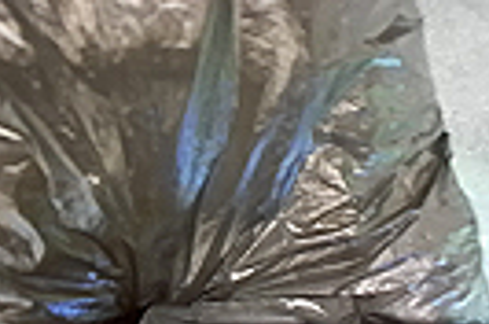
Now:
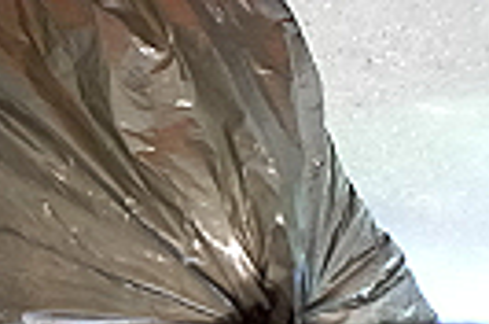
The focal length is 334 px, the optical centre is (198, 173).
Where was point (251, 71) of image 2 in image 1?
out of view
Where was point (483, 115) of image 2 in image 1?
out of view
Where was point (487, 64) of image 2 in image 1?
out of view
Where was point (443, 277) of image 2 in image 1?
out of view
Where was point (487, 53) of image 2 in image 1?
out of view
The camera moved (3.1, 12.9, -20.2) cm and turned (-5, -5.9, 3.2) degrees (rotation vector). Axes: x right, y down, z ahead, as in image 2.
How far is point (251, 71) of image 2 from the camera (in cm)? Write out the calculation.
In image 1: out of view, so can't triangulate
Estimated depth ≈ 13.6 cm
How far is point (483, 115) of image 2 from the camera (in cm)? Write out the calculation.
In image 1: out of view, so can't triangulate
Estimated depth ≈ 83.7 cm
